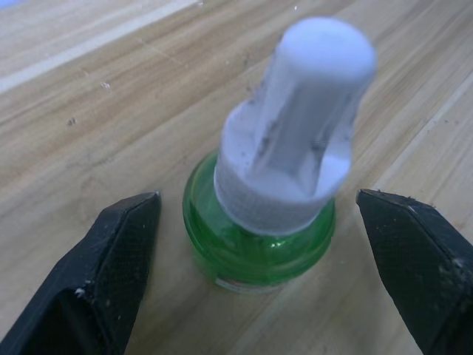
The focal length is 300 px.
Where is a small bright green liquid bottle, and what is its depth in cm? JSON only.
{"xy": [245, 262], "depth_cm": 7.2}
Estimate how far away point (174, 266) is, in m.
0.096
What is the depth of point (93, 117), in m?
0.126
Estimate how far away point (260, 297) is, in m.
0.095
